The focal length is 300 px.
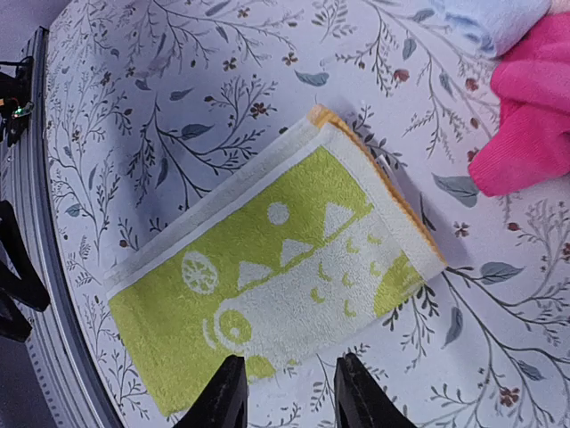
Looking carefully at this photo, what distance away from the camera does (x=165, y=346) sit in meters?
0.210

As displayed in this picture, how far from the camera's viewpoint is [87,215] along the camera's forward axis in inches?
10.60

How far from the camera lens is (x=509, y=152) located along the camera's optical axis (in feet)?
0.437

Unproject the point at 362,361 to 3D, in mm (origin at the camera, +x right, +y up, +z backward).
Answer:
(49, -97, -176)

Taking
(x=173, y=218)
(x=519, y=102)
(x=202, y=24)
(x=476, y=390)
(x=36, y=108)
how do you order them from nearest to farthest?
(x=519, y=102), (x=476, y=390), (x=173, y=218), (x=202, y=24), (x=36, y=108)

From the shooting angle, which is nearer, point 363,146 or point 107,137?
point 363,146

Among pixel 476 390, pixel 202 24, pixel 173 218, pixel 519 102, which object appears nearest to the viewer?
pixel 519 102

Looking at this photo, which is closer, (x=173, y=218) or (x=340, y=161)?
(x=340, y=161)

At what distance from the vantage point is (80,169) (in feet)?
0.930

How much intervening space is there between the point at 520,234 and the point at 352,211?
0.115m

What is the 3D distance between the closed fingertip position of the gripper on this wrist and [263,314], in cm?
9.8

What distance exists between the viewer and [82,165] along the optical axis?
283 millimetres

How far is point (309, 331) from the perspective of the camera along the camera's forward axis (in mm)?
179

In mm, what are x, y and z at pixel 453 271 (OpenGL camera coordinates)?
(104, -37, -167)

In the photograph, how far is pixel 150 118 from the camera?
0.846ft

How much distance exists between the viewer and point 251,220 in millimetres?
198

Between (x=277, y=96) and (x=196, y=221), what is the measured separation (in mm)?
111

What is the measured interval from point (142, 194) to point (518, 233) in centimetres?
29.2

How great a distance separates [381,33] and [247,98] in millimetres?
119

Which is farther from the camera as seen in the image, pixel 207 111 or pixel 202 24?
pixel 202 24

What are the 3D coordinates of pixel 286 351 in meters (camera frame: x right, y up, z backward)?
(0.000, -0.089, -0.181)

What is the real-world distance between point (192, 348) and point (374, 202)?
16.4cm

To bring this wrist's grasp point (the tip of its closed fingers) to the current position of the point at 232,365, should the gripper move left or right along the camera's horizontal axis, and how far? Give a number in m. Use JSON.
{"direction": "left", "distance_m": 0.018}

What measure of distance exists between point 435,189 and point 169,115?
225 mm

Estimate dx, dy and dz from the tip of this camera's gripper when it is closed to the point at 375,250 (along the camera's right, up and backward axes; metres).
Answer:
(0.049, 0.031, -0.074)

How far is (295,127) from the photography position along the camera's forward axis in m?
0.192

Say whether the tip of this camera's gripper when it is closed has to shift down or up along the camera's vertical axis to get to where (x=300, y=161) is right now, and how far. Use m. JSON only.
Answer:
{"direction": "up", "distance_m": 0.084}
